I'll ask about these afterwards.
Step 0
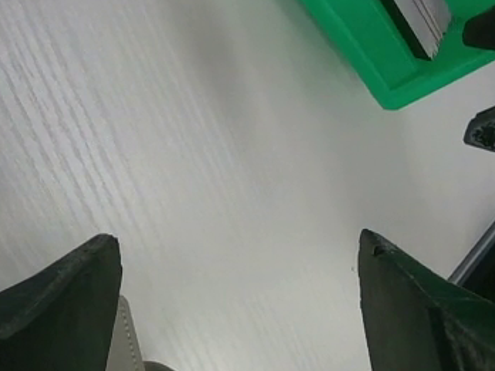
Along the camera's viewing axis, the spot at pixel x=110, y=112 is 22.9 cm out.
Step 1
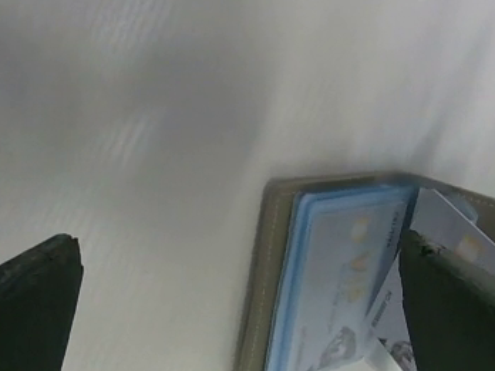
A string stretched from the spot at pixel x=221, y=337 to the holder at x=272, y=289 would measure 3.1 cm.
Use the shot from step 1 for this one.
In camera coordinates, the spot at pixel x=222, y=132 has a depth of 20.1 cm.
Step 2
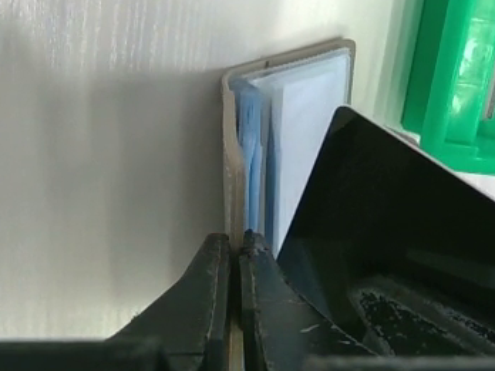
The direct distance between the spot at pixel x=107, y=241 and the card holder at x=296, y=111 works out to 8.7 cm.
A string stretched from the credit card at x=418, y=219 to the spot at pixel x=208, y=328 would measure 6.5 cm.
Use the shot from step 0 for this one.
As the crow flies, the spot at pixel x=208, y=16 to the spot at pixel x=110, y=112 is 6.7 cm.
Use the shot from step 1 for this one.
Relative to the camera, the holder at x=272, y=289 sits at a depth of 24.1 cm.
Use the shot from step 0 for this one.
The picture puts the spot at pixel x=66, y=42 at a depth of 21.2 cm.
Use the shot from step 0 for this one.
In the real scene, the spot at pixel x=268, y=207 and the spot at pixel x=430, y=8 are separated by 13.6 cm, point to point.
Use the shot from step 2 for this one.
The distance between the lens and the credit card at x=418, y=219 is 12.9 cm.
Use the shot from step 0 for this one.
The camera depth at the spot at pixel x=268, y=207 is 29.8 cm.
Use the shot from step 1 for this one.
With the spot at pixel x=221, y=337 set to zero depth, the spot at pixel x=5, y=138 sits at -8.1 cm.
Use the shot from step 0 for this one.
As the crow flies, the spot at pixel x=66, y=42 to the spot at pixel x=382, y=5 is 15.5 cm.
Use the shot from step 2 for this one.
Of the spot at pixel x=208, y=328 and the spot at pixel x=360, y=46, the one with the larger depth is the spot at pixel x=360, y=46.
